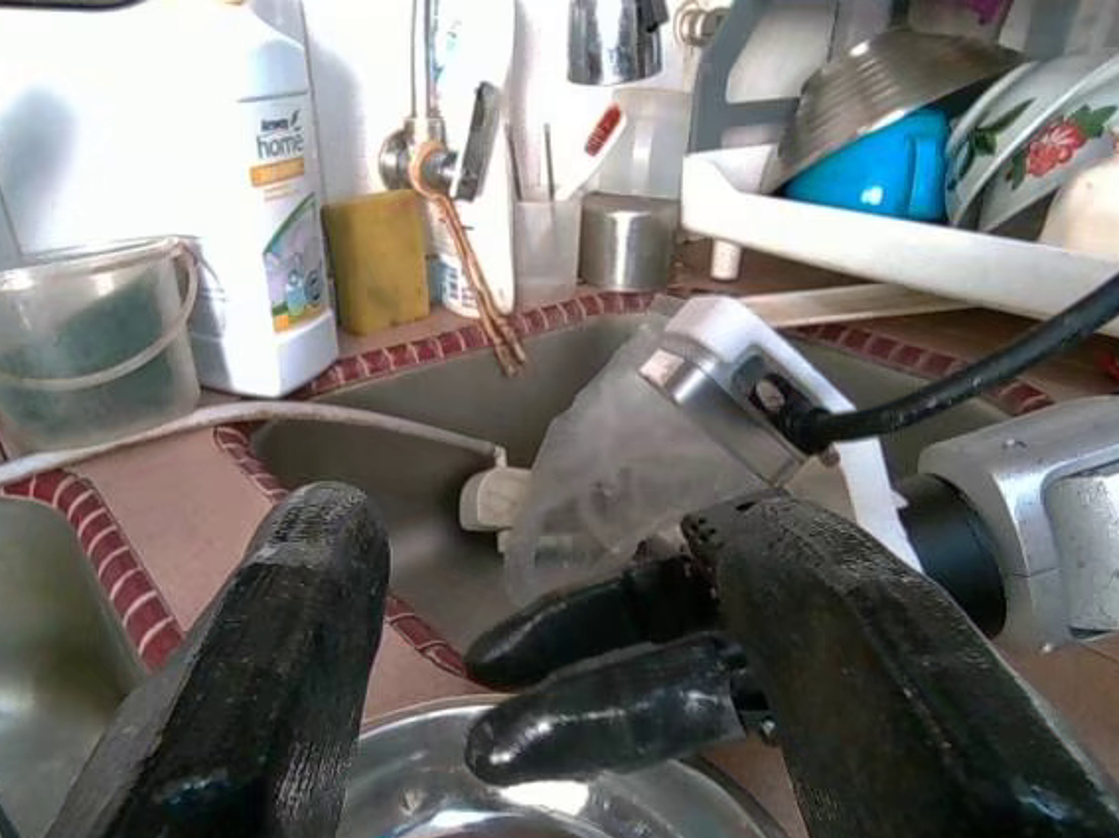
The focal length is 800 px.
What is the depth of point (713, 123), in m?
0.671
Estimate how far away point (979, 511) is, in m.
0.204
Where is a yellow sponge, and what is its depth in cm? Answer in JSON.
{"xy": [377, 227], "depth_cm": 54.7}
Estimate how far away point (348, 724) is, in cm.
8.3
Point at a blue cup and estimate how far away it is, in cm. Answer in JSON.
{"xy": [891, 176], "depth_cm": 60.1}
